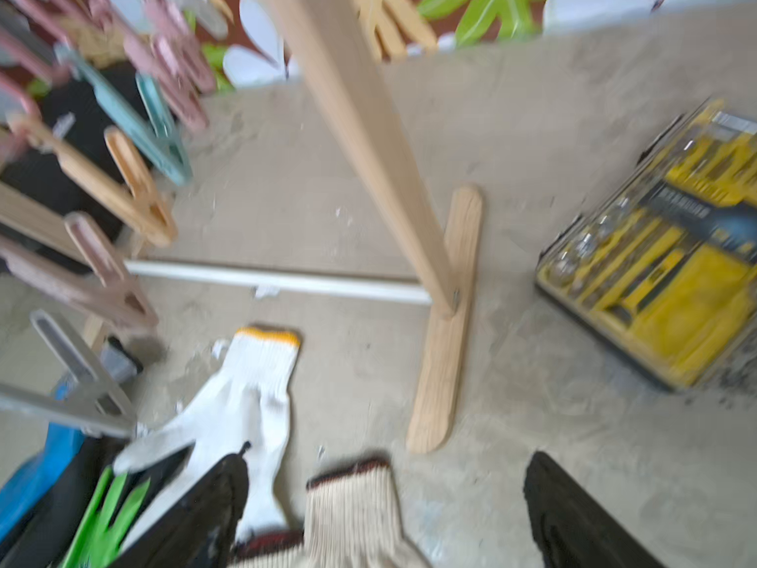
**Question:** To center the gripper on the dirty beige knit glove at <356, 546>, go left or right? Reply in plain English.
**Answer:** Left!

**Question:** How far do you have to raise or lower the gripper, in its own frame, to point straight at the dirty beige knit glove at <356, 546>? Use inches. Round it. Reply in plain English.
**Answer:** Go 6 inches down.

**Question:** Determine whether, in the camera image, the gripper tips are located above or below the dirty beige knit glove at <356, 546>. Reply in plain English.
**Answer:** The gripper tips appear above the dirty beige knit glove at <356, 546> in the camera image.

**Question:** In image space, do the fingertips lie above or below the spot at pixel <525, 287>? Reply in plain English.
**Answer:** In the picture, the fingertips are below the spot at pixel <525, 287>.

